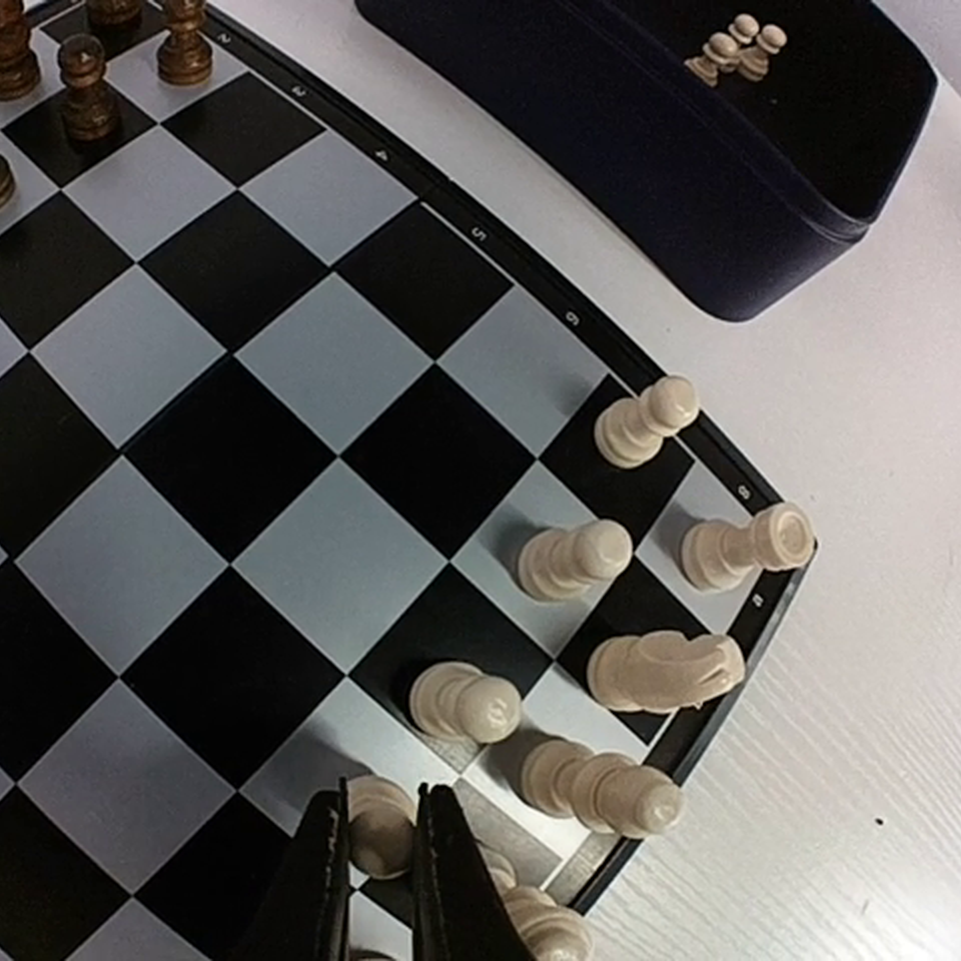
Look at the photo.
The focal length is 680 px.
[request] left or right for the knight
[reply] Right.
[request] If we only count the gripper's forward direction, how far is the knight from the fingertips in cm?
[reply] ~2.6 cm.
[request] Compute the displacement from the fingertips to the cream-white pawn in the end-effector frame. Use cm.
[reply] 0.0 cm to the left, 0.3 cm down and 0.2 cm forward.
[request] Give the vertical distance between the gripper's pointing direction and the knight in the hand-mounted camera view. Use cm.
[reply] 0.5 cm up.
